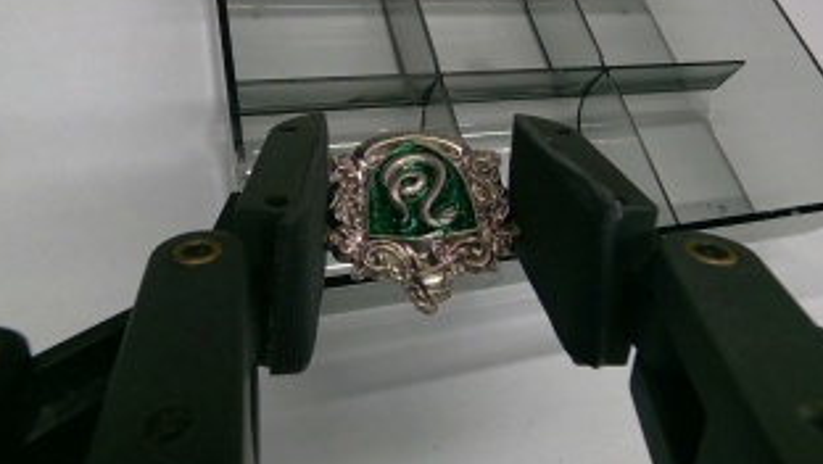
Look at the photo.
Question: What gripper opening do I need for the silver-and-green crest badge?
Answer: Roughly 3.0 cm.

